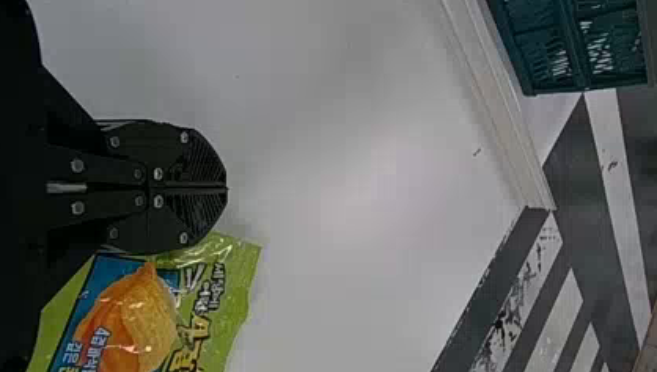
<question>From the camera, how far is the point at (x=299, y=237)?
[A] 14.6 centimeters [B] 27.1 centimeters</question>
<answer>B</answer>
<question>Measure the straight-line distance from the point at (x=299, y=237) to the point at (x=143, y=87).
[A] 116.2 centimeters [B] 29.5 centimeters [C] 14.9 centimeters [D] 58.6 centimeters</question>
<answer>C</answer>
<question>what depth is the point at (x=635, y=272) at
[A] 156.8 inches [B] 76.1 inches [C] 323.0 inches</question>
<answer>A</answer>
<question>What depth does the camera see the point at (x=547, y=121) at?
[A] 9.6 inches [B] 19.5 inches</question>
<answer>B</answer>
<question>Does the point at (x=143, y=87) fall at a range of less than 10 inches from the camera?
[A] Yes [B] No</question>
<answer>A</answer>
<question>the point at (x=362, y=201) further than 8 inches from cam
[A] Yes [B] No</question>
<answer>A</answer>
